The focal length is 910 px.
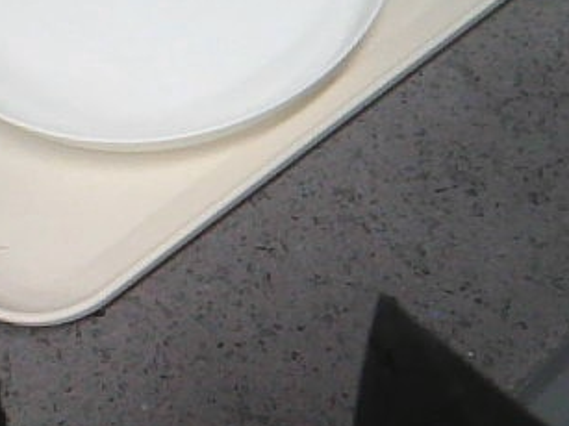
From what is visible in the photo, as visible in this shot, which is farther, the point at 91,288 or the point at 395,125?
the point at 395,125

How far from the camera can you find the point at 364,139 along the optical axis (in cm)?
30.8

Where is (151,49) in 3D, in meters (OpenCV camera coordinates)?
(-0.047, -0.058, 0.319)

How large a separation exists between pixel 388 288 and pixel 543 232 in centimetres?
5.2

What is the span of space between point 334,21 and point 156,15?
64 mm

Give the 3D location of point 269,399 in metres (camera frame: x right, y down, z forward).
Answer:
(-0.005, 0.054, 0.266)

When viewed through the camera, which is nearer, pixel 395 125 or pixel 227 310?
pixel 227 310

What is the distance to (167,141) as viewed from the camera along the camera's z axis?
0.29 meters

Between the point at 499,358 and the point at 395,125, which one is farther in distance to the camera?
the point at 395,125

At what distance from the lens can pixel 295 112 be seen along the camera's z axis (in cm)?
31.0

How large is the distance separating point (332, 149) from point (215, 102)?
43 mm

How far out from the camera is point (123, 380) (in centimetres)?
26.7

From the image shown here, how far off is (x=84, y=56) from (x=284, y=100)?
0.08m

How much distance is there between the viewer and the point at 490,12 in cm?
33.4

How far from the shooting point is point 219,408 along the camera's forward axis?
0.27 metres

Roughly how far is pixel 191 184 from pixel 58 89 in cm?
6.1

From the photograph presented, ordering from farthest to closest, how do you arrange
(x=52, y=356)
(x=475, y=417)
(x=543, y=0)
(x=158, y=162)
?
(x=543, y=0) > (x=158, y=162) > (x=52, y=356) > (x=475, y=417)

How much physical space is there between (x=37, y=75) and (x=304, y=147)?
98 millimetres

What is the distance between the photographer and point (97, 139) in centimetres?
29.0

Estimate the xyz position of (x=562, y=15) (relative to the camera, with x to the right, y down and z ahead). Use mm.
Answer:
(98, -70, 334)

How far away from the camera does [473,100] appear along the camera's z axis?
317 millimetres

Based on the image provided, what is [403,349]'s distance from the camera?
0.11 m

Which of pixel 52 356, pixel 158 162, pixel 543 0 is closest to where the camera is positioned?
pixel 52 356
